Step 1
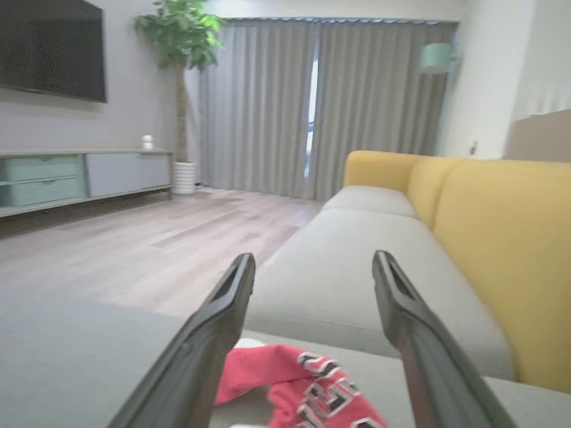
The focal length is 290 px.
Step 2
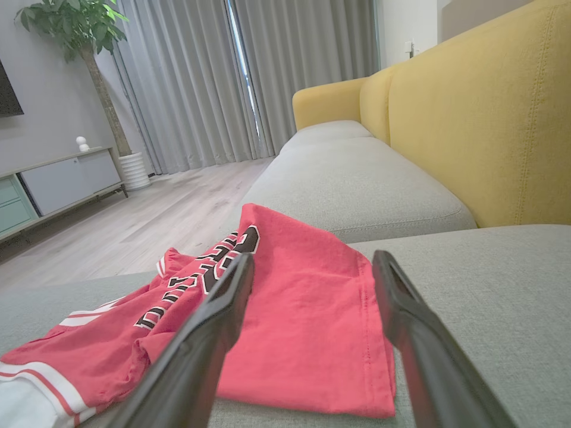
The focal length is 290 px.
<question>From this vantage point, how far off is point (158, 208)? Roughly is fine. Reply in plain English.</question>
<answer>Close to 238 centimeters.</answer>
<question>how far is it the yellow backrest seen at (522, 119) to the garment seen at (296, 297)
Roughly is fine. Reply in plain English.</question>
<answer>It's about 47 centimeters.</answer>
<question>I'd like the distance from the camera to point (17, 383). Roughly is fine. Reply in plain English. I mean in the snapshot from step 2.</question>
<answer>Estimated at 26 centimeters.</answer>
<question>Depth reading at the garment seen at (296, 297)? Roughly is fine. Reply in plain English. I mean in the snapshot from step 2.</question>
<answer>28 centimeters from the camera.</answer>
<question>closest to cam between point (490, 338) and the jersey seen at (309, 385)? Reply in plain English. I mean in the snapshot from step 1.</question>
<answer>The jersey seen at (309, 385), I think.</answer>
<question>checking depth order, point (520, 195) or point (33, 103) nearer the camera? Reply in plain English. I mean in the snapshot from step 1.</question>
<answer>Point (520, 195), I think.</answer>
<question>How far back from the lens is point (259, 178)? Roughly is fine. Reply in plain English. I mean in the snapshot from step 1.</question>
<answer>I'd say 389 centimeters.</answer>
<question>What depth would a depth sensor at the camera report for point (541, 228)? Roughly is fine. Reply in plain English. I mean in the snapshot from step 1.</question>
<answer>Its depth is about 54 centimeters.</answer>
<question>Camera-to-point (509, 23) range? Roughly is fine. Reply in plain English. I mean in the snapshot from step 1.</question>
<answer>I'd say 165 centimeters.</answer>
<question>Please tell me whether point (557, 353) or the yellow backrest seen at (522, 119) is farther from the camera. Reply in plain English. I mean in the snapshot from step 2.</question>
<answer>The yellow backrest seen at (522, 119) is the more distant one.</answer>
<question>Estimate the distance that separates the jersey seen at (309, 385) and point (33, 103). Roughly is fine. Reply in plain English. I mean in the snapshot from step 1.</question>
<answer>Estimated: 272 centimeters.</answer>
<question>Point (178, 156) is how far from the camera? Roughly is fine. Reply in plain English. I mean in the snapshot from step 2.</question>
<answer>Depth: 385 centimeters.</answer>
